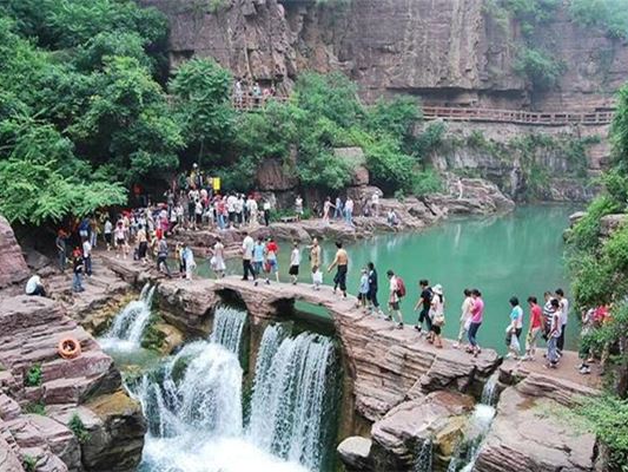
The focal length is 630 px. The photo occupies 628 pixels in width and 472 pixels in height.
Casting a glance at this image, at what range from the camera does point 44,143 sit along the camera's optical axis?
19257 millimetres

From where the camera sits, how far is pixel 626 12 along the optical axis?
4177 centimetres

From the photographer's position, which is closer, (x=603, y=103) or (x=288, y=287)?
(x=288, y=287)

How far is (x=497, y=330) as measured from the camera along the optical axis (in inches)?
593

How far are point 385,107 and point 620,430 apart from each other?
96.2 ft

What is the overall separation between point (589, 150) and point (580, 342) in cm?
3159

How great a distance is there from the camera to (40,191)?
18039 millimetres

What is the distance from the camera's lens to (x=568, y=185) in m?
39.0

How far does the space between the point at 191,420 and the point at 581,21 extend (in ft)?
127

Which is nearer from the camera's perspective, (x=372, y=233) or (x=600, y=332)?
(x=600, y=332)

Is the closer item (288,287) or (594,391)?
(594,391)

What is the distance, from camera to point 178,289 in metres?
15.4

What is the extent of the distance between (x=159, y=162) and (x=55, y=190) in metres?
4.37

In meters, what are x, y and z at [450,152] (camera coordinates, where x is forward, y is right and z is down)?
(35.79, 7.81, -4.75)

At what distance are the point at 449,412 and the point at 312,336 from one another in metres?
3.79

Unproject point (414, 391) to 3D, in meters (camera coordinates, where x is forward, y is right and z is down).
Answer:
(11.31, 1.81, 2.80)

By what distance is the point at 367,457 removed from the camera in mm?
10728

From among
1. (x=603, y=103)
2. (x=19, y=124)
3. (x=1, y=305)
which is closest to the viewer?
(x=1, y=305)

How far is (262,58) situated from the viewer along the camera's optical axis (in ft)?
99.3

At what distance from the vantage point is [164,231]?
65.0ft

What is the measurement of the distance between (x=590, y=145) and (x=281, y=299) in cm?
3141

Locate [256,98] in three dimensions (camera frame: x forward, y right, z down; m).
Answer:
(28.11, -2.59, -6.16)

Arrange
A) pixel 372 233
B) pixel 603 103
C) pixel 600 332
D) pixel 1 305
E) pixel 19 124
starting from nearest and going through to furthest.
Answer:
1. pixel 600 332
2. pixel 1 305
3. pixel 19 124
4. pixel 372 233
5. pixel 603 103
